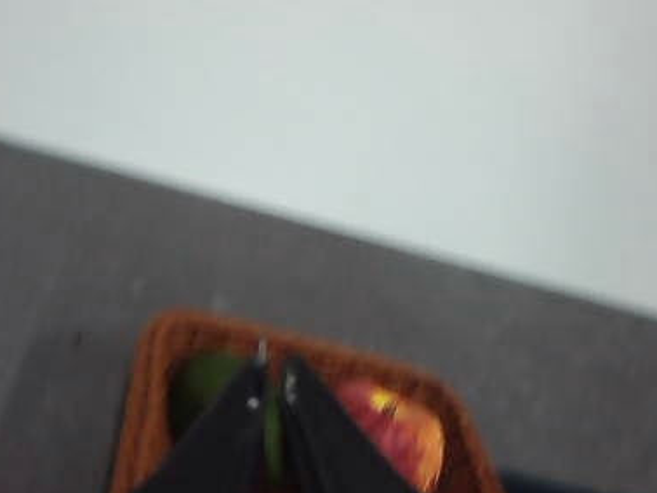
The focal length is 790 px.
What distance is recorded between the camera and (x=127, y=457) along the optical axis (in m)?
0.356

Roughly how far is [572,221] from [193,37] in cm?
43.7

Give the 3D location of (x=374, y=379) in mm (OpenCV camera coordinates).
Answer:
(28, 81, 490)

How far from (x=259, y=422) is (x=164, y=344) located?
34.8 cm

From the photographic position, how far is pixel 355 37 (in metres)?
0.721

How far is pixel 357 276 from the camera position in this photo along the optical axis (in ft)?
2.438

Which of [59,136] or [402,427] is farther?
[59,136]

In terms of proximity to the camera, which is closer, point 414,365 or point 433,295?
point 414,365

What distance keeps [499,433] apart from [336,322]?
5.92 inches

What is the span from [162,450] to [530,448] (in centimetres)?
30.3

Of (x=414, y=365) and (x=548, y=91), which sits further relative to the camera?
(x=548, y=91)

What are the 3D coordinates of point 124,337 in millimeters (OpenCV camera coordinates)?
(-138, 62, 533)

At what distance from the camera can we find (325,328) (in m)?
0.641

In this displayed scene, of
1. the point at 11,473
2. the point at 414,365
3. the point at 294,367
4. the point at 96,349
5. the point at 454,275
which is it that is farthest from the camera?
the point at 454,275

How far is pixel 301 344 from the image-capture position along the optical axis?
0.481 metres

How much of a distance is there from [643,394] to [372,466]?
2.332 ft

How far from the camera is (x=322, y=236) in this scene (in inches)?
31.31

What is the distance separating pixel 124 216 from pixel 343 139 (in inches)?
8.93

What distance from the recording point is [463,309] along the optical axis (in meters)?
0.762

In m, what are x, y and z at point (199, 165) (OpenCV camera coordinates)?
(-0.128, -0.080, 0.770)

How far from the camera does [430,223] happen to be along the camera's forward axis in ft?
2.729

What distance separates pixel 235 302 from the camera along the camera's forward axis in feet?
2.048

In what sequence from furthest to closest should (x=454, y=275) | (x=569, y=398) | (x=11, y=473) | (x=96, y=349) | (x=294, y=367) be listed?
(x=454, y=275) → (x=569, y=398) → (x=96, y=349) → (x=11, y=473) → (x=294, y=367)
